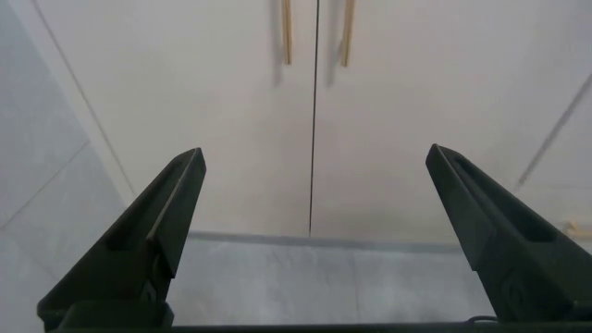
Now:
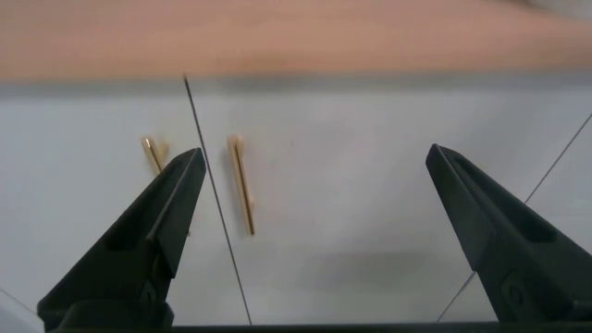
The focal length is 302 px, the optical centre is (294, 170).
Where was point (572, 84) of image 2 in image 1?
out of view
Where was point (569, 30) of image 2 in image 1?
out of view
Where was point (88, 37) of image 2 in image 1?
out of view
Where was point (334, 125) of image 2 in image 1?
out of view
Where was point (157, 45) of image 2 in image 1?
out of view
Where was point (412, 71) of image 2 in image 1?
out of view
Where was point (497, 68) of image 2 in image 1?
out of view
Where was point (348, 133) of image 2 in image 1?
out of view
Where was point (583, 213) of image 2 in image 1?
out of view
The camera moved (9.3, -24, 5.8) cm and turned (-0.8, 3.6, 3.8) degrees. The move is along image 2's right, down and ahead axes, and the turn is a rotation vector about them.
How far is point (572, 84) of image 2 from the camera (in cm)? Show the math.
In image 1: out of view, so can't triangulate
Depth ≈ 25.4 cm
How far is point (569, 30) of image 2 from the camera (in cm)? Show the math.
In image 1: out of view, so can't triangulate
Depth ≈ 23.3 cm
